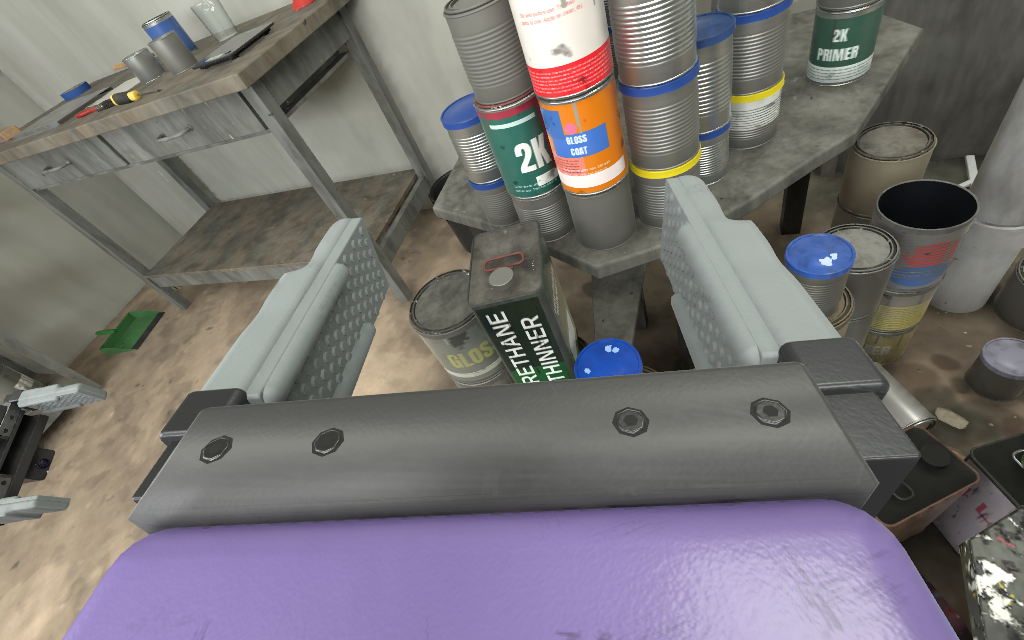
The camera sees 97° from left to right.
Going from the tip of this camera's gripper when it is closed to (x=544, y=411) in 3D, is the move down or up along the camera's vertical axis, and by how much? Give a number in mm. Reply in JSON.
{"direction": "down", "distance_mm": 41}

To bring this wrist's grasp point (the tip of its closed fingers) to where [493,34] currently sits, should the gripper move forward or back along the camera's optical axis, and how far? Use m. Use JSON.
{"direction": "forward", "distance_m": 0.425}

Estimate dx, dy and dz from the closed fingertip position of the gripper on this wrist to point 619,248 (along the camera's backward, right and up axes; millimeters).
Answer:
(-606, 178, 91)

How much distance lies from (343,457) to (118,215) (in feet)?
11.040

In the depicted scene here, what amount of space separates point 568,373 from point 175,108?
126.6 cm

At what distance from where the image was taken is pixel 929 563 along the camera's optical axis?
0.825m

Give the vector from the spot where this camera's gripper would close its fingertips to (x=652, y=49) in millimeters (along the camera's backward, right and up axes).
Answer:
(-397, 168, 297)

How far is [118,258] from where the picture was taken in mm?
2060

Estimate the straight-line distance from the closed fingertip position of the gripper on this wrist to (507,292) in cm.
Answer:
50.5

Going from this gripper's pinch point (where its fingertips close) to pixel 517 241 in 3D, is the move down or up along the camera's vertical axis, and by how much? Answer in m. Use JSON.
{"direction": "up", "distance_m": 0.097}

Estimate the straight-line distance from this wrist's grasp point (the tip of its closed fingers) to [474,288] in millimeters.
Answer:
537

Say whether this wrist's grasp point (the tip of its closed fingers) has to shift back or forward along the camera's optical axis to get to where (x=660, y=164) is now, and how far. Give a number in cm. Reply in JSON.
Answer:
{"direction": "forward", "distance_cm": 51.1}

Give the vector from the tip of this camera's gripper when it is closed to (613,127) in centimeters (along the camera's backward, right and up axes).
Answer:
(-46.8, 13.7, 23.4)

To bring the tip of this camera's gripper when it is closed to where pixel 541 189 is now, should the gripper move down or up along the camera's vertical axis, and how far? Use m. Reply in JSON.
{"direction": "up", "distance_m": 0.184}

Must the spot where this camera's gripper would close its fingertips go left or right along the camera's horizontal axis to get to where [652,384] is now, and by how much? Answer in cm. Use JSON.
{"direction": "right", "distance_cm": 1.9}

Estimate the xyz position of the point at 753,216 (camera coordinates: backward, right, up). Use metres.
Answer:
(-1.489, 0.788, 0.338)

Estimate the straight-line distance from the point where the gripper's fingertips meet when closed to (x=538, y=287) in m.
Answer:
0.493

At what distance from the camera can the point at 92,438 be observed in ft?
6.176

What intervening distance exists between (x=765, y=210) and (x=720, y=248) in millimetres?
1624

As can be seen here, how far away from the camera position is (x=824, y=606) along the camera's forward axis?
4.2 cm
